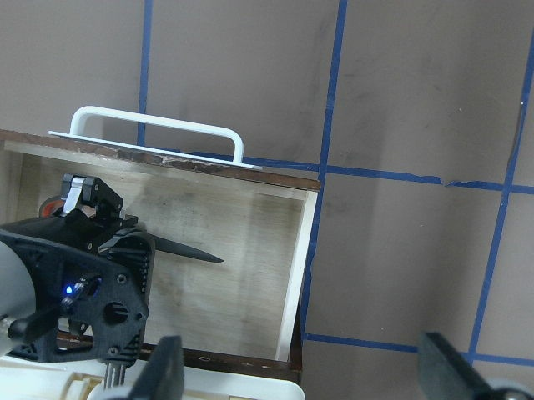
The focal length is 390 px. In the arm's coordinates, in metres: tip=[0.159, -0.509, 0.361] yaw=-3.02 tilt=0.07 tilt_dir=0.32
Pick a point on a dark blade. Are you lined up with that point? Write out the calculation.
Dark blade: pixel (163, 245)
Where the gripper would land: (296, 238)
Offset right in the image: about -0.136 m
Offset up in the image: about -0.012 m
Image right, in the arm's axes = (cos(yaw), sin(yaw)) = (cos(-3.02), sin(-3.02)) = (-0.993, -0.121)
Image up, in the arm's axes = (-sin(yaw), cos(yaw)) = (0.121, -0.993)
Move = offset right * image right + offset up * image up = -0.136 * (-0.993, -0.121) + (-0.012) * (0.121, -0.993) = (0.134, 0.028) m
New position = tip + move = (0.159, -0.509) + (0.134, 0.028) = (0.293, -0.481) m
Length of the move = sqrt(0.134^2 + 0.028^2) = 0.137 m
Lined up (within 0.02 m)? 0.137 >= 0.02, so no
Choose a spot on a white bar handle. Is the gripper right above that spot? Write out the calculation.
White bar handle: pixel (80, 117)
Where the gripper would land: (296, 238)
Offset right in the image: about -0.205 m
Offset up in the image: about 0.118 m
Image right, in the arm's axes = (cos(yaw), sin(yaw)) = (cos(-3.02), sin(-3.02)) = (-0.993, -0.121)
Image up, in the arm's axes = (-sin(yaw), cos(yaw)) = (0.121, -0.993)
Move = offset right * image right + offset up * image up = -0.205 * (-0.993, -0.121) + 0.118 * (0.121, -0.993) = (0.218, -0.092) m
New position = tip + move = (0.159, -0.509) + (0.218, -0.092) = (0.377, -0.601) m
Length of the move = sqrt(0.218^2 + (-0.092)^2) = 0.237 m
Lined up (within 0.02 m)? 0.237 >= 0.02, so no
